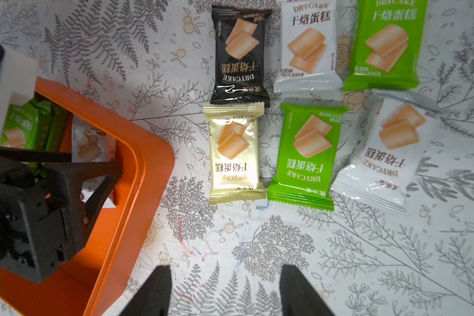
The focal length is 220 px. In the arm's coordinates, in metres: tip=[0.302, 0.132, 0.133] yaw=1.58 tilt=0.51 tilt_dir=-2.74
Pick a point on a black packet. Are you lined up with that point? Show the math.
Black packet: at (238, 73)
Spot straight below the gripper: (253, 209)
Gap right in the image: about -0.011 m
Gap up in the image: about 0.113 m
Image right, in the arm's axes = (cos(yaw), sin(yaw)) = (cos(1.58), sin(1.58)) = (-0.009, 1.000)
Image up, in the arm's axes = (-sin(yaw), cos(yaw)) = (-1.000, -0.009)
Move = gap right * image right + gap up * image up = -0.011 * (-0.009, 1.000) + 0.113 * (-1.000, -0.009) = (-0.113, -0.012) m
Goal = tip + move = (0.302, 0.132) + (-0.113, -0.012) = (0.189, 0.120) m
Distance to move = sqrt((-0.113)^2 + (-0.012)^2) = 0.114 m
Lined up (within 0.02 m)? 0.114 >= 0.02, so no
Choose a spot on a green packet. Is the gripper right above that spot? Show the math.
Green packet: at (300, 184)
Spot straight below the gripper: (253, 209)
Gap right in the image: about 0.040 m
Gap up in the image: about 0.026 m
Image right, in the arm's axes = (cos(yaw), sin(yaw)) = (cos(1.58), sin(1.58)) = (-0.009, 1.000)
Image up, in the arm's axes = (-sin(yaw), cos(yaw)) = (-1.000, -0.009)
Move = gap right * image right + gap up * image up = 0.040 * (-0.009, 1.000) + 0.026 * (-1.000, -0.009) = (-0.026, 0.040) m
Goal = tip + move = (0.302, 0.132) + (-0.026, 0.040) = (0.276, 0.172) m
Distance to move = sqrt((-0.026)^2 + 0.040^2) = 0.048 m
Lined up (within 0.02 m)? 0.048 >= 0.02, so no
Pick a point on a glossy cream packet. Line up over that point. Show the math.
Glossy cream packet: at (236, 184)
Spot straight below the gripper: (253, 209)
Gap right in the image: about -0.014 m
Gap up in the image: about 0.023 m
Image right, in the arm's axes = (cos(yaw), sin(yaw)) = (cos(1.58), sin(1.58)) = (-0.009, 1.000)
Image up, in the arm's axes = (-sin(yaw), cos(yaw)) = (-1.000, -0.009)
Move = gap right * image right + gap up * image up = -0.014 * (-0.009, 1.000) + 0.023 * (-1.000, -0.009) = (-0.023, -0.014) m
Goal = tip + move = (0.302, 0.132) + (-0.023, -0.014) = (0.279, 0.118) m
Distance to move = sqrt((-0.023)^2 + (-0.014)^2) = 0.027 m
Already lined up (within 0.02 m)? 0.027 >= 0.02, so no
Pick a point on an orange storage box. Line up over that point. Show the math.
Orange storage box: at (64, 304)
Spot straight below the gripper: (253, 209)
Gap right in the image: about -0.189 m
Gap up in the image: about -0.094 m
Image right, in the arm's axes = (cos(yaw), sin(yaw)) = (cos(1.58), sin(1.58)) = (-0.009, 1.000)
Image up, in the arm's axes = (-sin(yaw), cos(yaw)) = (-1.000, -0.009)
Move = gap right * image right + gap up * image up = -0.189 * (-0.009, 1.000) + (-0.094) * (-1.000, -0.009) = (0.096, -0.188) m
Goal = tip + move = (0.302, 0.132) + (0.096, -0.188) = (0.398, -0.056) m
Distance to move = sqrt(0.096^2 + (-0.188)^2) = 0.211 m
Already lined up (within 0.02 m)? 0.211 >= 0.02, so no
